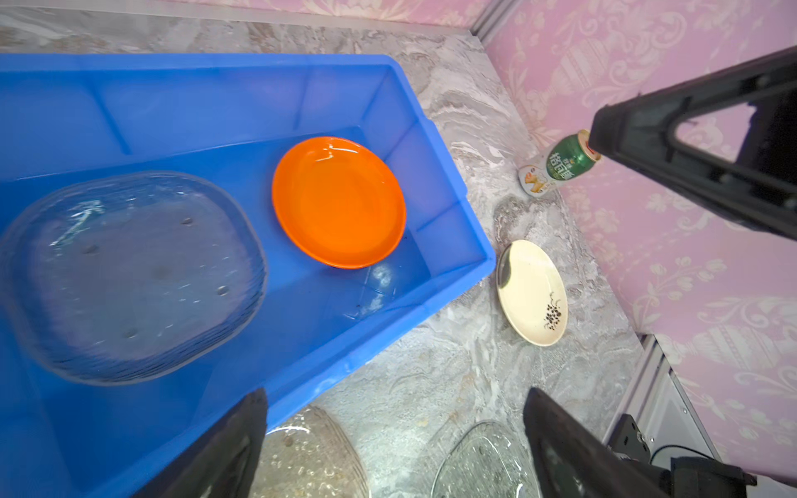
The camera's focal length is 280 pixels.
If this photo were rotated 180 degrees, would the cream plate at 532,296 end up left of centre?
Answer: yes
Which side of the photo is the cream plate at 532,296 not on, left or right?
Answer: left
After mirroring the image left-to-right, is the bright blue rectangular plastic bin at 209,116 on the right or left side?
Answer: right
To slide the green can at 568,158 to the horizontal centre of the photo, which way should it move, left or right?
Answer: left
